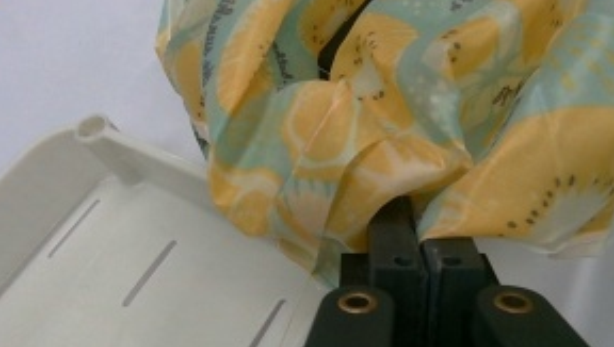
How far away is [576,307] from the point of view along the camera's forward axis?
15.8 centimetres

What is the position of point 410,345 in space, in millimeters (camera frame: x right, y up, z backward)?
(19, -31, -80)

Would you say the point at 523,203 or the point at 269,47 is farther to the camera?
the point at 269,47

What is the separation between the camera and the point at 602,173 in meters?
0.09

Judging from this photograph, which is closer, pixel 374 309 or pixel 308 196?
pixel 374 309

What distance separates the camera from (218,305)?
19.6 cm

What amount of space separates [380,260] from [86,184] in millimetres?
209

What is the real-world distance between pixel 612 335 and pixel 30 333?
23.9 cm

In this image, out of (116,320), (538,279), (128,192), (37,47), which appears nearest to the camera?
(538,279)

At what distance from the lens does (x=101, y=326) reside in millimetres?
206

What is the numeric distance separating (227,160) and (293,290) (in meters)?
0.09

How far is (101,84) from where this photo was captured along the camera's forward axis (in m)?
0.30

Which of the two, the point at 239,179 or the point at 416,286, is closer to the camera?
the point at 416,286

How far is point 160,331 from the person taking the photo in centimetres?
19.7

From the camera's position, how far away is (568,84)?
86mm

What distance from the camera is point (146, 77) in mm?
294

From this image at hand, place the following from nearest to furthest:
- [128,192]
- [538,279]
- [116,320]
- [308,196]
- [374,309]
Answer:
[374,309] → [308,196] → [538,279] → [116,320] → [128,192]

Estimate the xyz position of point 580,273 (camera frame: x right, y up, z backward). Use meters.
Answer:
(0.105, -0.038, -0.164)

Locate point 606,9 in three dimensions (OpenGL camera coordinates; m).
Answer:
(0.059, 0.032, -0.086)

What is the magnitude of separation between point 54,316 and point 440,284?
198mm

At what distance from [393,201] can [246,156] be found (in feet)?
0.12

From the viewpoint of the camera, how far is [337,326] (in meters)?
0.07

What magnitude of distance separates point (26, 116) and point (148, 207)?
12.5cm
